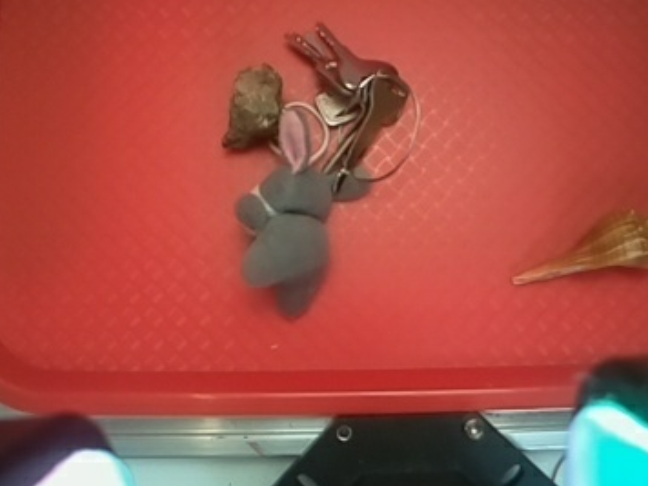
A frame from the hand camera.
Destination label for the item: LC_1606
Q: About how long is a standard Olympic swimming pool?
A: A standard Olympic swimming pool is 50 metres long.
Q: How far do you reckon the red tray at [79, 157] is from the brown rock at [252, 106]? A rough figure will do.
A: 4 in
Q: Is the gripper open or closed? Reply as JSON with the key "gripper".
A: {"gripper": "open"}
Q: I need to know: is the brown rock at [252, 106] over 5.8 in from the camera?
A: Yes
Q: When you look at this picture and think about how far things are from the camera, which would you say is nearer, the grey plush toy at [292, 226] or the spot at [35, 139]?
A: The grey plush toy at [292, 226]
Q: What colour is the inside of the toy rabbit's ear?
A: Pink
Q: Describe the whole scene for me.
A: A textured tray holds a small stuffed rabbit lying next to a bunch of keys on metal rings. A lumpy brown object sits near the keys, and a pointed brownish shell lies at the right side of the view. Parts of a gripper can be seen along the bottom edge.
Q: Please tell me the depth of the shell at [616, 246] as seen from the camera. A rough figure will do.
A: 11 in
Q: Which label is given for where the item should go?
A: LC_1606
